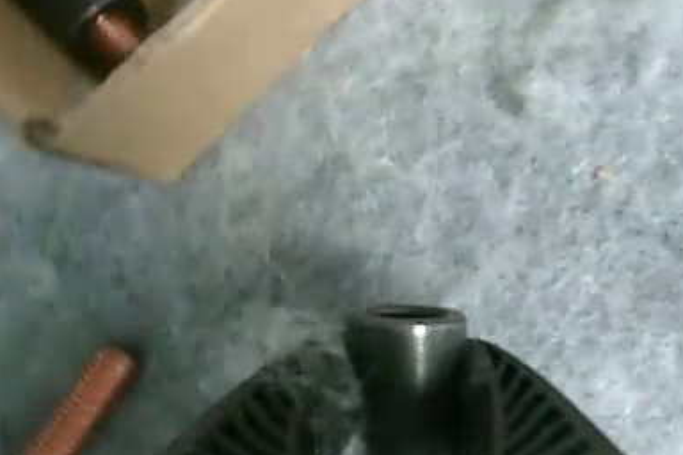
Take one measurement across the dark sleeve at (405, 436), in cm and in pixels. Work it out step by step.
Actual size ≈ 1.5 cm
Edge pixels: (361, 435), (466, 438)
Size in the image = √((466 − 361)² + (438 − 435)²) = 105 px
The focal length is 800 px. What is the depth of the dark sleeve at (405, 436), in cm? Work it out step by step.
Depth = focal length × actual size ÷ size in the image = 800 × 1.5 ÷ 105 = 11.4 cm
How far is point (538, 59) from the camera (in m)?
0.162
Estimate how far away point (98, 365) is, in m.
0.158
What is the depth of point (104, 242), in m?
0.166
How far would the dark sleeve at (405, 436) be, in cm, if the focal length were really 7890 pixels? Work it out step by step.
Depth = focal length × actual size ÷ size in the image = 7890 × 1.5 ÷ 105 = 112.7 cm
